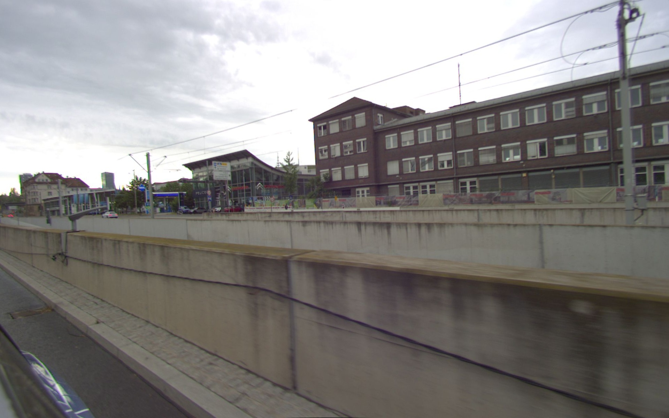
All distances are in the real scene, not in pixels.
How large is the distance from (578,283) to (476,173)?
37044 millimetres

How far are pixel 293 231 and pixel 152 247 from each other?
16280mm

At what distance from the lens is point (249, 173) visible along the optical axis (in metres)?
71.4

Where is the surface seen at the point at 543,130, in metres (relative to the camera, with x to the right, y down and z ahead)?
(23.88, -8.38, 38.78)

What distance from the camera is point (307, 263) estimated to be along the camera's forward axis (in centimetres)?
1571

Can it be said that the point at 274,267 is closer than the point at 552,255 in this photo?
No

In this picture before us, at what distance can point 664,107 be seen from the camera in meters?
32.4

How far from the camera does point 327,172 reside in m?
58.6

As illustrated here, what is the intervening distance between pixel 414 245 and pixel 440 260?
103 centimetres

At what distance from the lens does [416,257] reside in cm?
1214

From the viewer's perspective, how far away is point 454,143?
45.3 metres

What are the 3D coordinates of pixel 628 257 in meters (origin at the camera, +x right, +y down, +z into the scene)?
(7.25, 1.17, 8.43)

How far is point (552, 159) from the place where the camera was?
38341 mm

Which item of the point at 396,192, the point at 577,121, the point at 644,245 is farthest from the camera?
the point at 396,192

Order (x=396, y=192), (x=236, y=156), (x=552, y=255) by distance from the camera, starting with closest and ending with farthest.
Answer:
(x=552, y=255) < (x=396, y=192) < (x=236, y=156)

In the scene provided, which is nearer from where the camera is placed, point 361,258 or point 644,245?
point 644,245

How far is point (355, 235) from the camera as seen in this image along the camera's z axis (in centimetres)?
1385

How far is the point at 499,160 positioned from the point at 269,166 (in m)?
46.0

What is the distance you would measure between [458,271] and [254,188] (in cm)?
6388

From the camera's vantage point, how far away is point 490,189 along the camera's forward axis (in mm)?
39072

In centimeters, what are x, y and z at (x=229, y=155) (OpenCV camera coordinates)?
(-2085, -1072, 7257)

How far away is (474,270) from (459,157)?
122 feet

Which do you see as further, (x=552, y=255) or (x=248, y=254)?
(x=248, y=254)
